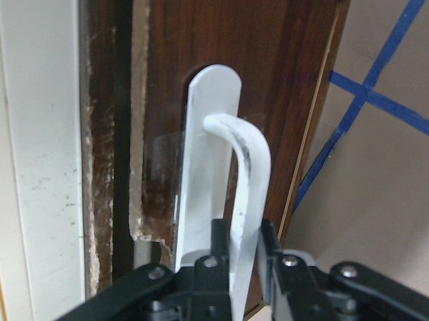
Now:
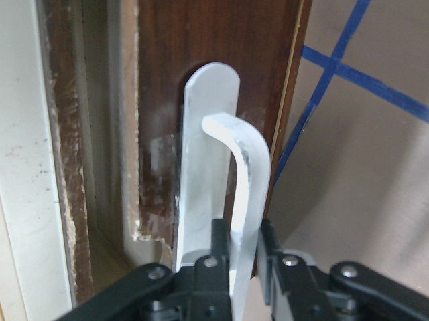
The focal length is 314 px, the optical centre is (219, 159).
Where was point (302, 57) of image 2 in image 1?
[331, 83]
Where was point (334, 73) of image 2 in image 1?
[365, 101]
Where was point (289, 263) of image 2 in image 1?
on the gripper
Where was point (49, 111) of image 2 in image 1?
[83, 140]
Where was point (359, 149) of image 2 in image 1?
[390, 180]
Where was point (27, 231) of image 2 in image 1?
[47, 270]
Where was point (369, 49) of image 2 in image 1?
[405, 79]
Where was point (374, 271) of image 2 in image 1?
on the gripper
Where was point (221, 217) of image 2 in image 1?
moved
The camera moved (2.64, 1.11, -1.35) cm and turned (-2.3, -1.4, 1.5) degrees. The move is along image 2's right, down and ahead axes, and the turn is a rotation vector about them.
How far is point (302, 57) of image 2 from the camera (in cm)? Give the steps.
Match in image 1: (331, 83)
Lens distortion: small
Without the rotation = (331, 83) rotated by (2.3, 1.4, -1.5) degrees = (339, 66)
Parallax in x = 339 - 302 = 37 px
Pixels from centre = 339 - 219 = 120 px
Depth = (focal length × move right - pixels from centre × move ahead) / parallax = (314 × 2.64 - 120 × (-1.35)) / 37 = (828.96 - (-162)) / 37 = 990.96 / 37 = 26.8 cm
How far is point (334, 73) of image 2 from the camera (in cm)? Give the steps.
Match in image 1: (365, 101)
Lens distortion: small
Without the rotation = (365, 101) rotated by (2.3, 1.4, -1.5) degrees = (374, 83)
Parallax in x = 374 - 334 = 40 px
Pixels from centre = 374 - 219 = 155 px
Depth = (focal length × move right - pixels from centre × move ahead) / parallax = (314 × 2.64 - 155 × (-1.35)) / 40 = (828.96 - (-209.25)) / 40 = 1038.21 / 40 = 26.0 cm
